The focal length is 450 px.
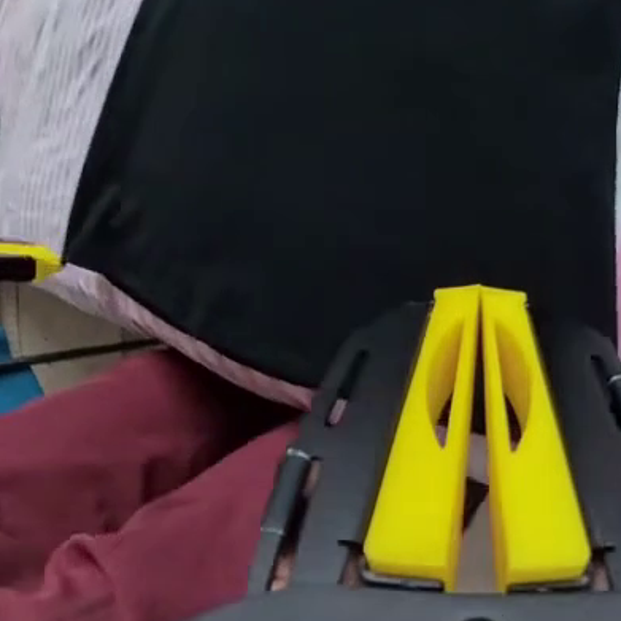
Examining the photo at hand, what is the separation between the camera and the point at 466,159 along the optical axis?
0.210 m

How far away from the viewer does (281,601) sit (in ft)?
0.176

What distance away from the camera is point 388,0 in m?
0.238

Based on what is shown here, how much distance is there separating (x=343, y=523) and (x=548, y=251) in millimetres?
167

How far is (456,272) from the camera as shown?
21.4 cm

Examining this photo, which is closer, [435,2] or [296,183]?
[435,2]

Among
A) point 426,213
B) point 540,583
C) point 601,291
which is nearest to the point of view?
point 540,583

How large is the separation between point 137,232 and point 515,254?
0.350 m

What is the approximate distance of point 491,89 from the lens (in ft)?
0.655

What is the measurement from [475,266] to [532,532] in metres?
0.168

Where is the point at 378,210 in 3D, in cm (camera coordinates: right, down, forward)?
(3.6, -5.5, 24.3)

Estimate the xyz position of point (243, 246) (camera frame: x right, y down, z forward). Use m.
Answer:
(-0.047, -0.043, 0.315)

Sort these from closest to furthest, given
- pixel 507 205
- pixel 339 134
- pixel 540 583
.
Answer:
1. pixel 540 583
2. pixel 507 205
3. pixel 339 134

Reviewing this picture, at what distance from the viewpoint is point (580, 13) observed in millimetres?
166

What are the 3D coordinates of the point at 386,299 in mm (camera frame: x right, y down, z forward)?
(41, -6, 240)

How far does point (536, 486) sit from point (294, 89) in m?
0.289

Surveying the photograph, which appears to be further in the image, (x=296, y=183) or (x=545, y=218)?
(x=296, y=183)

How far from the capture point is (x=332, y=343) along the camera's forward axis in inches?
10.39

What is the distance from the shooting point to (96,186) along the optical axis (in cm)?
49.0

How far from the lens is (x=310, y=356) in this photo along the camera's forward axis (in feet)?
0.913

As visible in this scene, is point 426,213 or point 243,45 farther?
point 243,45

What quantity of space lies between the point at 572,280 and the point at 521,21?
0.142 meters

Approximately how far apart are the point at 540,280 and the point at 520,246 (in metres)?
0.019
